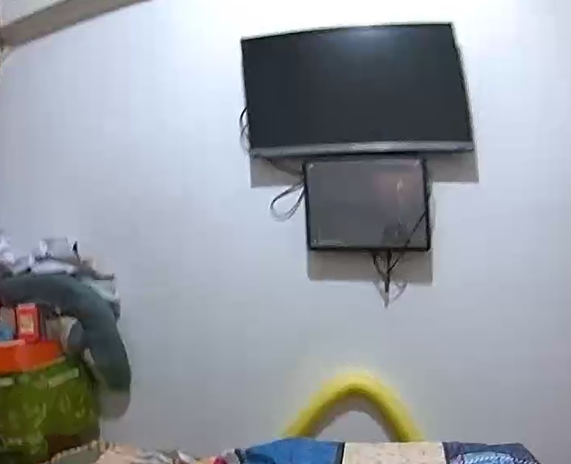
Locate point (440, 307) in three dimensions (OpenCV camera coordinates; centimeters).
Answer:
(51.9, 22.1, 158.9)

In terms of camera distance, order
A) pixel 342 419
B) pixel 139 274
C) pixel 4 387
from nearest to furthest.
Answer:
pixel 4 387
pixel 342 419
pixel 139 274

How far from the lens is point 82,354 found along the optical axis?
5.572 feet

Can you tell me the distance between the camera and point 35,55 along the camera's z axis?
1969 millimetres

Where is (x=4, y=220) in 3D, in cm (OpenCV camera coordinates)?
(-122.5, -10.0, 197.0)

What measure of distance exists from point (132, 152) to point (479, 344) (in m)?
1.417

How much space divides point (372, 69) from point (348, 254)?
0.625 metres

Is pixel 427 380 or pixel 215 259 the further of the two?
pixel 215 259

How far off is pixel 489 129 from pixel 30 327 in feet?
5.571

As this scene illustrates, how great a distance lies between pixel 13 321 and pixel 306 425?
1112 mm

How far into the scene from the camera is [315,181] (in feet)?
5.299

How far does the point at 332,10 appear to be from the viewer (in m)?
1.686

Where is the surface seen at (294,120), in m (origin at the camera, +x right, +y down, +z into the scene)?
(0.042, -0.372, 1.644)

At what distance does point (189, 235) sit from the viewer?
1.782 metres

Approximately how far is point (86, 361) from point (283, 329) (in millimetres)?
757

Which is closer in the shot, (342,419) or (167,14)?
(342,419)

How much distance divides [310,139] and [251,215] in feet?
1.118

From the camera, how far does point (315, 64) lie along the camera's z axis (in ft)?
5.363

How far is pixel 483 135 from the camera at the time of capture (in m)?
1.572

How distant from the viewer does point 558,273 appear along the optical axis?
1.505 metres

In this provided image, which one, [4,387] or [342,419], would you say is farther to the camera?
[342,419]

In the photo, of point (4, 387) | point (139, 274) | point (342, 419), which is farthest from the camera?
point (139, 274)

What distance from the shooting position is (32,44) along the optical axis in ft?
6.489
